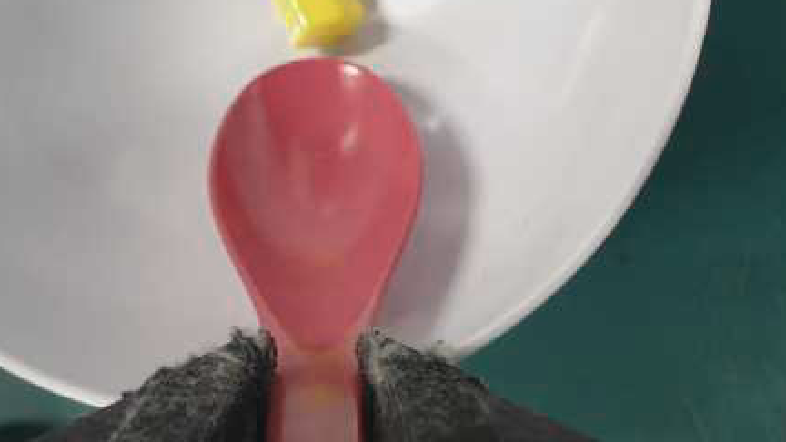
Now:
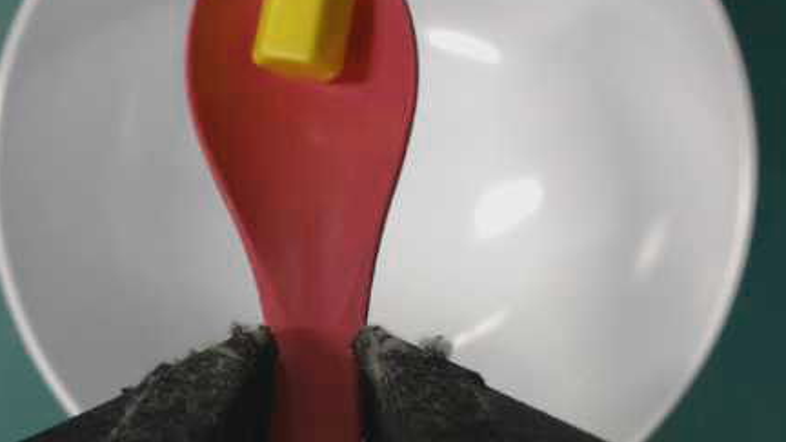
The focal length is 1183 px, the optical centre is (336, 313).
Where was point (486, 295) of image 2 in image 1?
[400, 38]
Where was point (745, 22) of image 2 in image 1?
out of view
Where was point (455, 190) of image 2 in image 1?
out of view
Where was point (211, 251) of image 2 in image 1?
[81, 1]
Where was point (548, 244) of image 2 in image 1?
out of view
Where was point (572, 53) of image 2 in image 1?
out of view
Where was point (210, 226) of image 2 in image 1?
out of view
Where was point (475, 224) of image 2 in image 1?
out of view
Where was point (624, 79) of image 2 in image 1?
out of view
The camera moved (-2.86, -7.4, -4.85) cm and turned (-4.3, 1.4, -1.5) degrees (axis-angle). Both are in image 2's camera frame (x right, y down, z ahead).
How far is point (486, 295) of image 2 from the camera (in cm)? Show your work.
In image 1: (400, 38)
Lens distortion: small
Without the rotation = (400, 38) rotated by (4.3, -1.4, 1.5) degrees = (381, -56)
Parallax in y = -56 - 295 = -351 px
Pixels from centre = -56 - 313 = -369 px
Depth = (focal length × move down - pixels from centre × move ahead) / parallax = (1183 × (-7.4) - (-369) × (-4.85)) / (-351) = (-8754.2 - 1789.65) / (-351) = -10543.85 / (-351) = 30.0 cm
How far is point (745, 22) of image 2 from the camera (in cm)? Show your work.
In image 1: out of view, so can't triangulate
Depth by eye ≈ 29.1 cm
